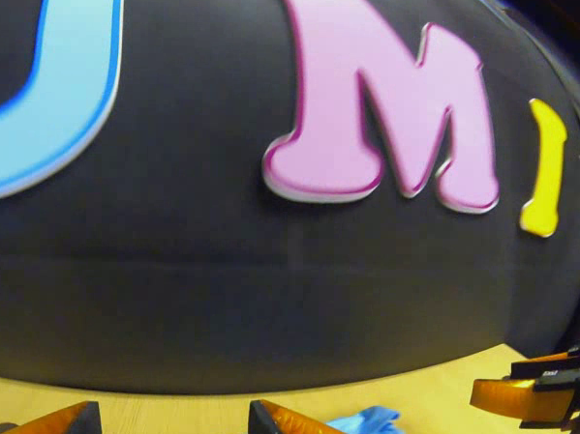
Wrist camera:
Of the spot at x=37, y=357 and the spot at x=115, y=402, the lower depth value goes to the spot at x=37, y=357.
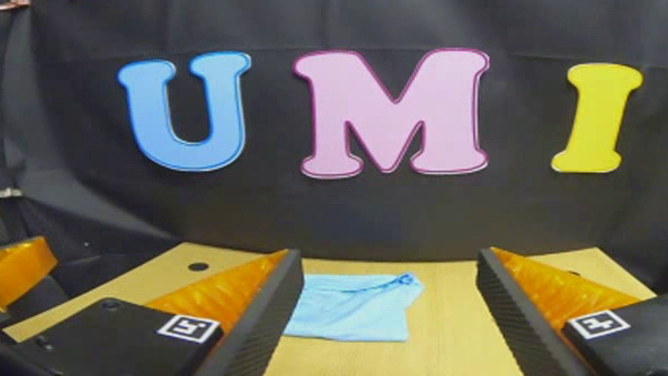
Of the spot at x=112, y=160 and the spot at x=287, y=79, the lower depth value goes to the spot at x=287, y=79.
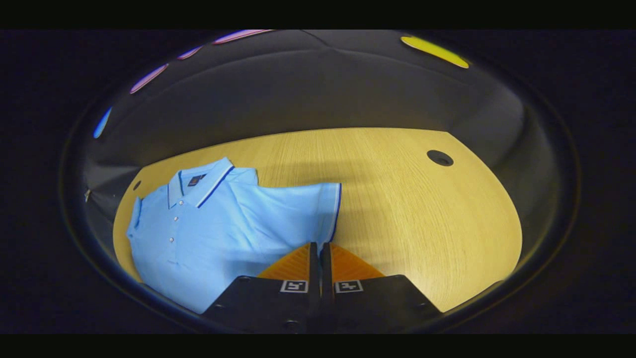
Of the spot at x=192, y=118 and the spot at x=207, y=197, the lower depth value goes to the spot at x=207, y=197.
